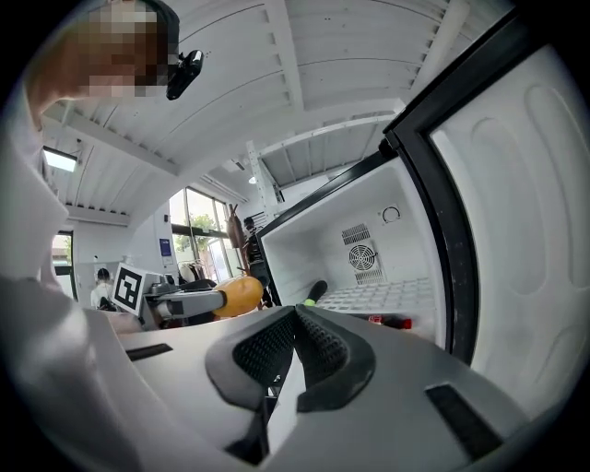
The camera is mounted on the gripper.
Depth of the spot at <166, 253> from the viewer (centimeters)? 267.1 centimeters
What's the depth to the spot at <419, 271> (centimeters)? 28.5 centimeters
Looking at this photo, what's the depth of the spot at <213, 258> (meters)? 4.719 meters
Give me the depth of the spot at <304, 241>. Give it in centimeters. 50.0 centimeters
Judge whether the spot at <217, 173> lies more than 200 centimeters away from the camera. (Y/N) Y
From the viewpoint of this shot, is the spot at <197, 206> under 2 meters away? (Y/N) N
